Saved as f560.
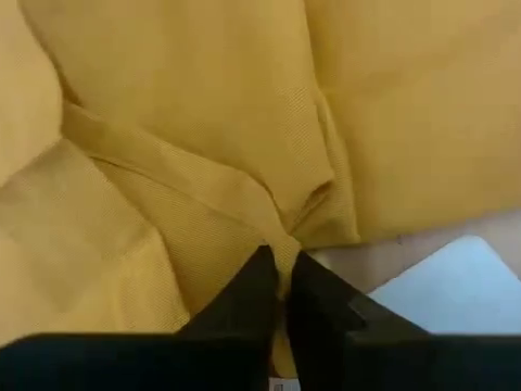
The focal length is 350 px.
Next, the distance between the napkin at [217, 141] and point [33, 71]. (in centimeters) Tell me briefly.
7.7cm
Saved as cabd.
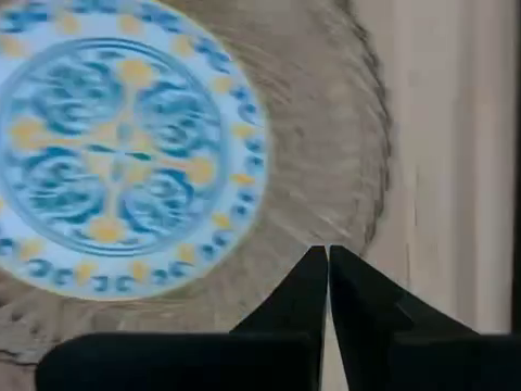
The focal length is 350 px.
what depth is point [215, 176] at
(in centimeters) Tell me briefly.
About 27.3cm from the camera.
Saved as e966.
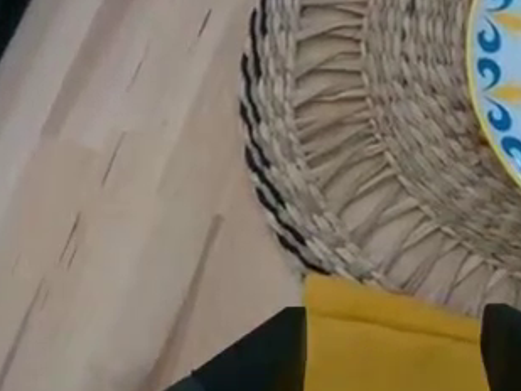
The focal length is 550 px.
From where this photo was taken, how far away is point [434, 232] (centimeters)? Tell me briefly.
The camera is 23.8cm from point [434, 232].
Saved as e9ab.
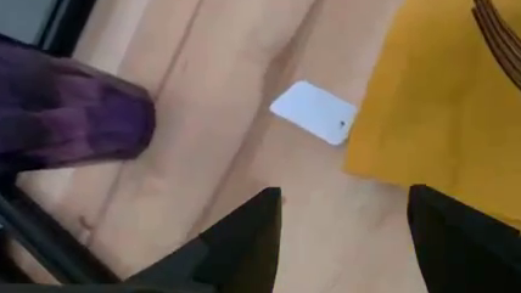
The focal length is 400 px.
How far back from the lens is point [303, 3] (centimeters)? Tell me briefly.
Around 25.1cm.
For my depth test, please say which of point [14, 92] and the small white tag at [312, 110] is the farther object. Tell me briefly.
The small white tag at [312, 110] sits farther back.
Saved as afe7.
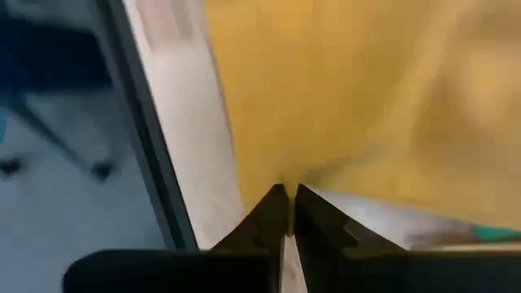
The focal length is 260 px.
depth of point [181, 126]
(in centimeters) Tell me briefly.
It's roughly 14.4cm from the lens.
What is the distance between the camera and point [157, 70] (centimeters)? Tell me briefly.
I'd estimate 14.0cm.
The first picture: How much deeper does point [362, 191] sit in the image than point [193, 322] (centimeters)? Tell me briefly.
5.3cm behind.
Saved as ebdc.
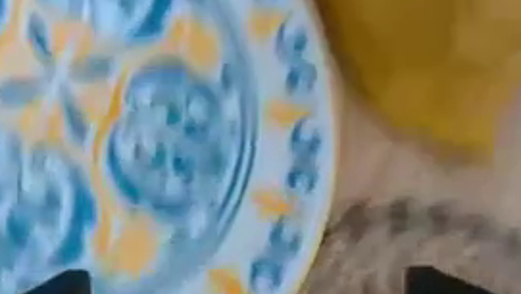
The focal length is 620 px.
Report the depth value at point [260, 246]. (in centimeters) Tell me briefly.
Approximately 22.0cm.
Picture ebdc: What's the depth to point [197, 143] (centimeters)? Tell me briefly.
It's 21.8cm away.
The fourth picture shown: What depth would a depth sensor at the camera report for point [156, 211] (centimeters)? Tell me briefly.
Approximately 30.5cm.
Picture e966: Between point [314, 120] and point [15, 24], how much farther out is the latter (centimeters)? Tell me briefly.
Estimated 9.6cm.
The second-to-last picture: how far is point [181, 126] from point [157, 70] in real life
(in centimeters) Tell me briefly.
Approximately 3.2cm.
